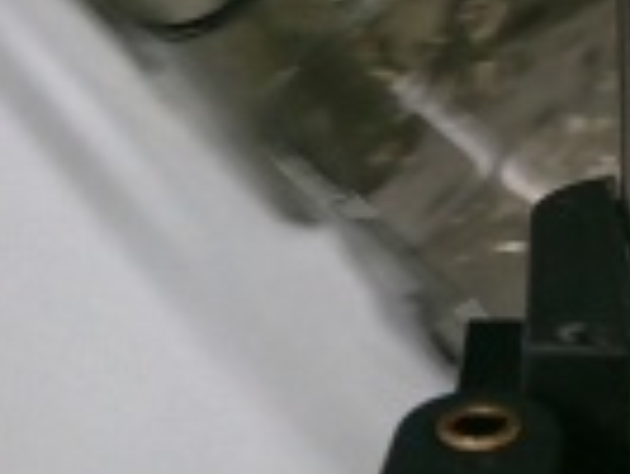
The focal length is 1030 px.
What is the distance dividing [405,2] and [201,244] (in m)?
0.079

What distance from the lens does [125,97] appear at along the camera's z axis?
0.270 metres

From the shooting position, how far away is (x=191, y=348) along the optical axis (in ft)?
0.774

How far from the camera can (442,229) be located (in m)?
0.231

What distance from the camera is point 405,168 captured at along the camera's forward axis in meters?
0.239

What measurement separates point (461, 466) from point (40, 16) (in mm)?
248

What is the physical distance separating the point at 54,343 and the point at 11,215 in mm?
37

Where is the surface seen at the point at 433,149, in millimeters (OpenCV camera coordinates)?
(28, -20, 238)

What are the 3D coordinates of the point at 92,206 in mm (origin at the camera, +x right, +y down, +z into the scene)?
(-50, -8, 259)

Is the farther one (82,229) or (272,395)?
(82,229)

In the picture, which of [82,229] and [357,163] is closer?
[357,163]

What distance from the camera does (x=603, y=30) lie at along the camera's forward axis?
0.778 ft

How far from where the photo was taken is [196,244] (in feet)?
0.809

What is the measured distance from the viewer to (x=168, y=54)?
185mm

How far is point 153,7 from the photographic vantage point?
0.280m

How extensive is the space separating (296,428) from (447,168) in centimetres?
6.6

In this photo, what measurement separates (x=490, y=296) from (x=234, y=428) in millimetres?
60

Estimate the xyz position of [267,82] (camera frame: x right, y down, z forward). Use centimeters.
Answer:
(-0.8, -2.8, 19.3)

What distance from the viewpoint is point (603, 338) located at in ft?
0.244
